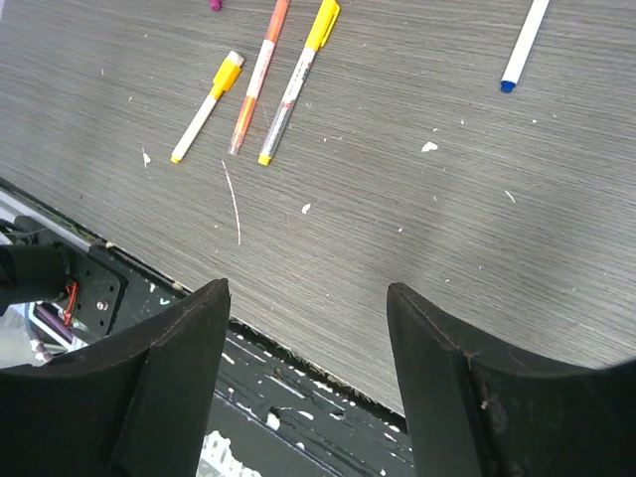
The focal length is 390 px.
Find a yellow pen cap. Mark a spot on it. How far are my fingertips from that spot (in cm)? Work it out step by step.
Where the fingertips would meet: at (306, 289), depth ≈ 14.9 cm
Yellow pen cap: at (229, 72), depth ≈ 34.1 cm
Forward = object depth - fingertip depth = 34.1 - 14.9 = 19.2 cm
Right of the fingertips ≈ -7.1 cm
Down from the fingertips ≈ -16.8 cm
Straight-line distance = √(forward² + right² + down²) = √(19.2² + (-7.1)² + (-16.8)²) = 26.5 cm
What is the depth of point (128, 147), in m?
0.407
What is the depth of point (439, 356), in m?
0.089
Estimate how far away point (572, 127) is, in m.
0.245
